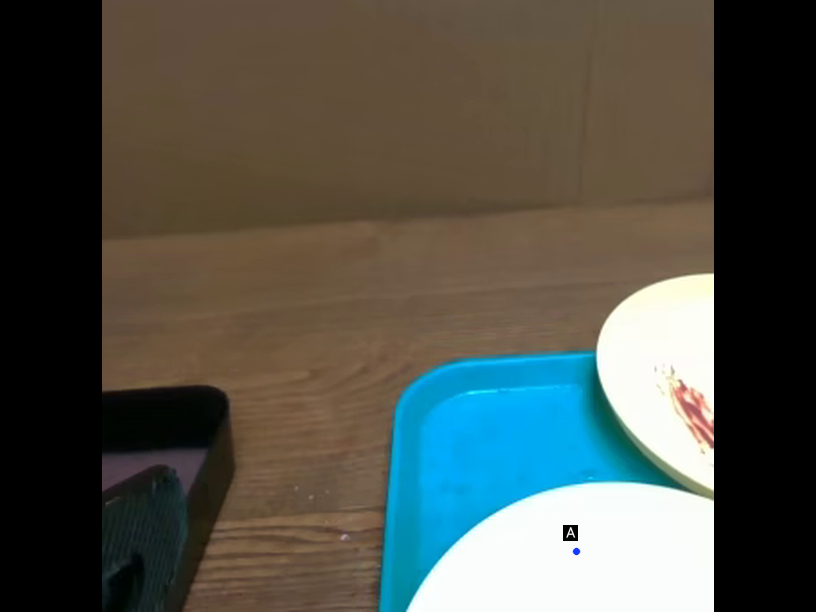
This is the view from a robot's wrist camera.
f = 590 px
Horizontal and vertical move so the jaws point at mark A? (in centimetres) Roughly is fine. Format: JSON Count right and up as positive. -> {"right_cm": 5, "up_cm": -15}
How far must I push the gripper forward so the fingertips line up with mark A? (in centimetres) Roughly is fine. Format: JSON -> {"answer_cm": 11}
